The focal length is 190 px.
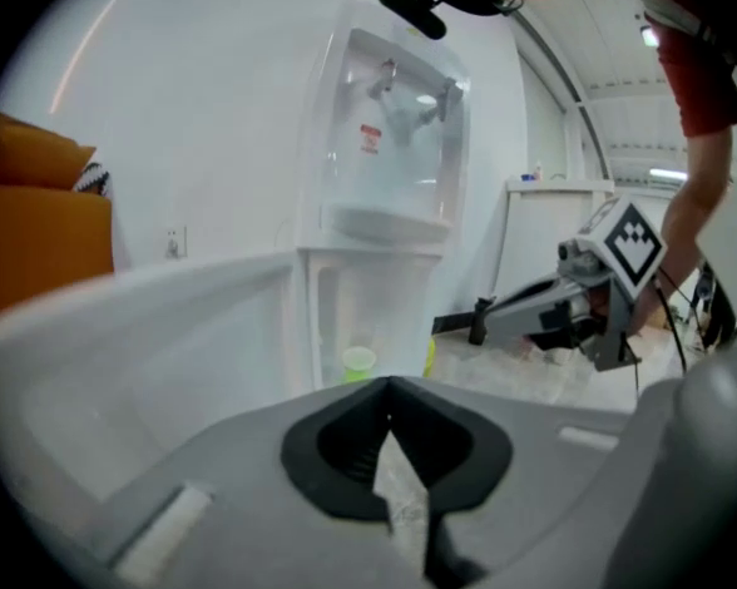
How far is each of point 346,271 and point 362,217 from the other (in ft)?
0.371

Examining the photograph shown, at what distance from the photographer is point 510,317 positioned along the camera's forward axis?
0.499 feet

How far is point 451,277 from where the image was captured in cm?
77.7

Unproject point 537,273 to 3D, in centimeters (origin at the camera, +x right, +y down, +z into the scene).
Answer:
(81.7, -9.0, 71.9)

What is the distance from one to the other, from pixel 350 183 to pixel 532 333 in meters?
0.287

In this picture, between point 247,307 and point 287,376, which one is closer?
point 247,307

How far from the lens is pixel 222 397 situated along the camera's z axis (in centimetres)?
15.0

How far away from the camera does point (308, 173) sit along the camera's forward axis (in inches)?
7.66

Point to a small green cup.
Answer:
(359, 364)

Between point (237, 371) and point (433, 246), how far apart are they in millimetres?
324

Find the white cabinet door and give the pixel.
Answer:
[137,344]

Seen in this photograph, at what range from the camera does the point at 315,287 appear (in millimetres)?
278

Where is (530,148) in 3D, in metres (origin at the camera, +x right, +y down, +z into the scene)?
(1.130, -1.016, 0.827)

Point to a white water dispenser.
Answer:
(392, 130)

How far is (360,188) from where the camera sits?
0.245 m

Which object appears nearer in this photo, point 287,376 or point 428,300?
point 287,376

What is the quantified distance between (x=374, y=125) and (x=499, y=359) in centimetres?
85.9

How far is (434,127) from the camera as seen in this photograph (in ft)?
0.839

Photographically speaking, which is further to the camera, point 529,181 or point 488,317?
point 529,181

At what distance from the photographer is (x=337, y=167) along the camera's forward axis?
220mm
